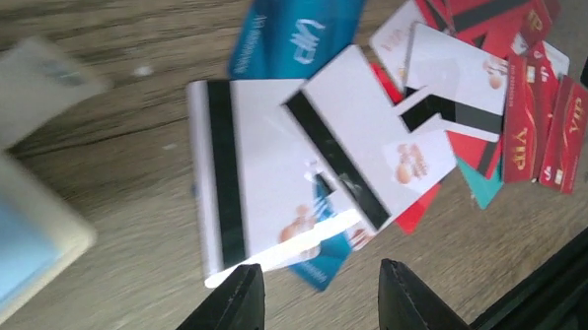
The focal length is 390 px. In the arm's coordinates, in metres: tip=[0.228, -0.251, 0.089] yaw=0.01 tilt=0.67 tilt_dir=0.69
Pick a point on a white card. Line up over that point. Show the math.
White card: at (340, 109)
Spot straight below the gripper: (222, 223)
Offset right in the image ~ 0.059 m
Offset up in the image ~ 0.048 m
Image right, in the arm's axes = (cos(yaw), sin(yaw)) = (cos(0.01), sin(0.01)) = (1.000, 0.010)
Image up, in the arm's axes = (-sin(yaw), cos(yaw)) = (-0.010, 1.000)
Move = offset right * image right + offset up * image up = 0.059 * (1.000, 0.010) + 0.048 * (-0.010, 1.000) = (0.059, 0.049) m
Goal = tip + move = (0.228, -0.251) + (0.059, 0.049) = (0.287, -0.202) m
Length of the move = sqrt(0.059**2 + 0.049**2) = 0.077 m
Lined up already (within 0.02 m)? 0.077 >= 0.02, so no
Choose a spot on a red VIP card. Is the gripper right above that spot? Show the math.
Red VIP card: at (573, 104)
Spot straight below the gripper: (222, 223)
Offset right in the image ~ 0.285 m
Offset up in the image ~ 0.057 m
Image right, in the arm's axes = (cos(yaw), sin(yaw)) = (cos(0.01), sin(0.01)) = (1.000, 0.010)
Image up, in the arm's axes = (-sin(yaw), cos(yaw)) = (-0.010, 1.000)
Move = offset right * image right + offset up * image up = 0.285 * (1.000, 0.010) + 0.057 * (-0.010, 1.000) = (0.284, 0.060) m
Goal = tip + move = (0.228, -0.251) + (0.284, 0.060) = (0.512, -0.191) m
Length of the move = sqrt(0.284**2 + 0.060**2) = 0.290 m
Lined up (within 0.02 m)? 0.290 >= 0.02, so no
